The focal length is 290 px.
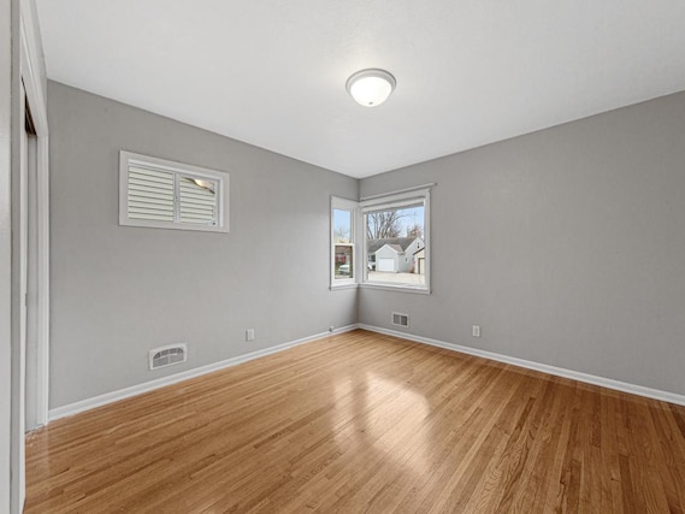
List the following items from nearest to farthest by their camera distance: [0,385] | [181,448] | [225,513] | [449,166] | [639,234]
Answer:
1. [0,385]
2. [225,513]
3. [181,448]
4. [639,234]
5. [449,166]

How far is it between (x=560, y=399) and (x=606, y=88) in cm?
267

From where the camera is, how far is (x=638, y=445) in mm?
1892

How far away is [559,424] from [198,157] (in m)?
4.04

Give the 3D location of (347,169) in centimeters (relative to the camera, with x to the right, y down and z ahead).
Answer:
(8, -138, 451)

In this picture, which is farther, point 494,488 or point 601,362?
point 601,362

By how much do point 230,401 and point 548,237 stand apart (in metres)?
3.54

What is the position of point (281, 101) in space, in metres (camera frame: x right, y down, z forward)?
(-0.55, -1.41, 2.61)

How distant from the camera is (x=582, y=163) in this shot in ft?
9.33

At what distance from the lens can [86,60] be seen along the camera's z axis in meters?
2.08

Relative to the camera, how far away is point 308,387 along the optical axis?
2.76 metres

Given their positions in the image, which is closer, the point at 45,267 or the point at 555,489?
the point at 555,489

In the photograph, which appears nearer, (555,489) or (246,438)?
(555,489)

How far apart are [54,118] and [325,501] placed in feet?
10.8

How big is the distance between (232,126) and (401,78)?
1826 mm

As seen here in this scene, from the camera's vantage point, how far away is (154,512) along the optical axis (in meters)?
1.45

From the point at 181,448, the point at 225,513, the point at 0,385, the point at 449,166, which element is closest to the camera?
the point at 0,385

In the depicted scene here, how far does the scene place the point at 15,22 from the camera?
1.06 m

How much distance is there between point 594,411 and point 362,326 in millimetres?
3076

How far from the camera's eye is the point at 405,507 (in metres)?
1.45

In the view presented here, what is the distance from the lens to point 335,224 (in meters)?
4.69

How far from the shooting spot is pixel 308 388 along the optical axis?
8.97 ft

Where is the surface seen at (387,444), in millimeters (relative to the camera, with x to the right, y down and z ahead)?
(300, 1257, 1924)
